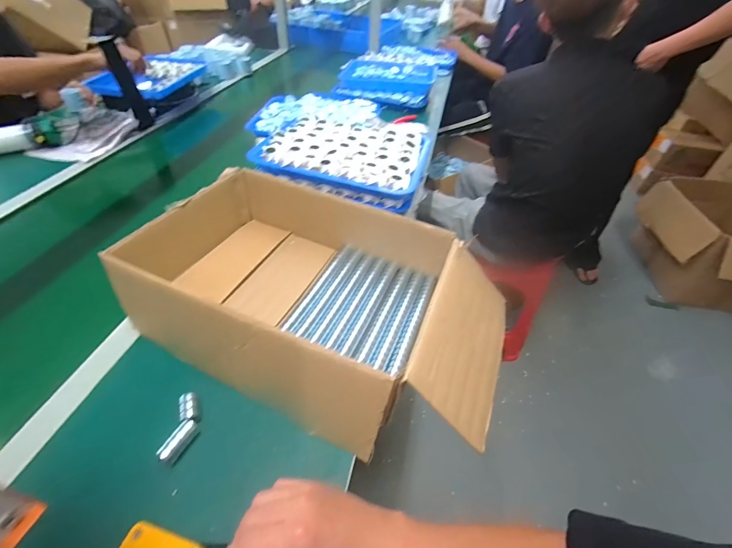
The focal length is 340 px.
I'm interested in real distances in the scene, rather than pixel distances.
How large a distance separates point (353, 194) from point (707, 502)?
1.877 m

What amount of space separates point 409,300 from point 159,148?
103.1 cm

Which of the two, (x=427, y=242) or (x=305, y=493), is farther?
(x=427, y=242)

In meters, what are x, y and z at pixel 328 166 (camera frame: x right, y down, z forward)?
(-0.070, -0.201, 0.634)

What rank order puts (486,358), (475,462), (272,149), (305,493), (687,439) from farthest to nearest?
1. (687,439)
2. (475,462)
3. (272,149)
4. (486,358)
5. (305,493)

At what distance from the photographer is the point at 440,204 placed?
1111 millimetres

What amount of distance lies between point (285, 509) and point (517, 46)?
6.405 feet

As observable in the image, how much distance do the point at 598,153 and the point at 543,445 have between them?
3.453 feet

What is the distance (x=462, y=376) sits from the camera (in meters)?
0.401

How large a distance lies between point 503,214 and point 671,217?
3.404ft

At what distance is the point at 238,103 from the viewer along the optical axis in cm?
153.8

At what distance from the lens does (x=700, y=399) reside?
1488mm

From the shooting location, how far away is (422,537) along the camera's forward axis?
0.287 meters

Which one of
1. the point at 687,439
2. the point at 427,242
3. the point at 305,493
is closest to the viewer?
the point at 305,493

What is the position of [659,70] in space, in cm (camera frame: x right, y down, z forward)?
(99.6, -69.1, 115.0)

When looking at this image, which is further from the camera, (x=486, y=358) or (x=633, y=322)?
(x=633, y=322)

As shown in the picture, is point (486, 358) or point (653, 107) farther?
point (653, 107)

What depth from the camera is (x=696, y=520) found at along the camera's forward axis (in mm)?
1333

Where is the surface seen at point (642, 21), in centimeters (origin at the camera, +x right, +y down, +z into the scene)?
(104.4, -95.5, 128.0)

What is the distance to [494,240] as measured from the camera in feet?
3.488

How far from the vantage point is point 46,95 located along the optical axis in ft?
4.003

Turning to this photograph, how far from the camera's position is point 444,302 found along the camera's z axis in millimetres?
427

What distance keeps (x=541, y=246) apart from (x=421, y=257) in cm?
67.3
